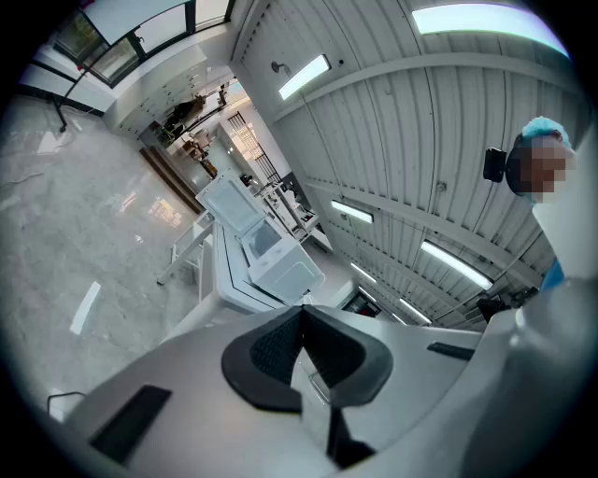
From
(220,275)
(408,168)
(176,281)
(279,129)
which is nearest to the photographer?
(220,275)

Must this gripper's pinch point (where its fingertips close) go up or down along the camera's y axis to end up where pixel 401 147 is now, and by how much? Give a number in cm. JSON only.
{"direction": "up", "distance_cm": 123.8}

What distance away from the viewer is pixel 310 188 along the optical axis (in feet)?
14.418

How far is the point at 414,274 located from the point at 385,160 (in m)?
2.886

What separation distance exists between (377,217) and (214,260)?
320.4 centimetres

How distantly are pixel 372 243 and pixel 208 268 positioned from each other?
13.336ft

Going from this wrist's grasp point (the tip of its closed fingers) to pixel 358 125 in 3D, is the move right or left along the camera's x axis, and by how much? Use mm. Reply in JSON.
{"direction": "right", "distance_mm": 853}

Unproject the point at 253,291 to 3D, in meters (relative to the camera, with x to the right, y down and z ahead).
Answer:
(-0.177, 0.206, 0.506)

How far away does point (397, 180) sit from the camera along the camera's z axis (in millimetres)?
1847

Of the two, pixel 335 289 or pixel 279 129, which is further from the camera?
pixel 335 289

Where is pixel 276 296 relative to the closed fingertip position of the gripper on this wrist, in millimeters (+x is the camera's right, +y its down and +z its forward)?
(-120, 221, 519)

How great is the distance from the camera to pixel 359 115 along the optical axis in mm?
1523

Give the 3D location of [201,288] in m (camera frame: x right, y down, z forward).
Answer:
(-0.491, 0.255, 0.598)

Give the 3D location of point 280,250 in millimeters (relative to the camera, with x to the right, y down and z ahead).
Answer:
(-78, 52, 568)

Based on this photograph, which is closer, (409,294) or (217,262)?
(217,262)

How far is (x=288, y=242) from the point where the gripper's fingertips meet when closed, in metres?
0.467

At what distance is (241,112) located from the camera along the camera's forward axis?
195.94 inches

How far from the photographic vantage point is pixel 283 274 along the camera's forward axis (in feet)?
1.940

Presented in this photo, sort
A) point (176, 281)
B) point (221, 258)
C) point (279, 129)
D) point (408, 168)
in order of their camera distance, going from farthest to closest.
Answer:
point (279, 129) → point (408, 168) → point (176, 281) → point (221, 258)

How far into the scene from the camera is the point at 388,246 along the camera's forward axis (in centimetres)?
326.6

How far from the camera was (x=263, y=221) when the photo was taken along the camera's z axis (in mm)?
891

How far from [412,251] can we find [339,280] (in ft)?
11.478

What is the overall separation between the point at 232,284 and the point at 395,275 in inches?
183.00

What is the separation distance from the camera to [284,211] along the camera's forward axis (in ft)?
13.366

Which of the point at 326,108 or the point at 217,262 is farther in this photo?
the point at 326,108

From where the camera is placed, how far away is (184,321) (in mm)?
385

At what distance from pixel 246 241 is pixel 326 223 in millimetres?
4628
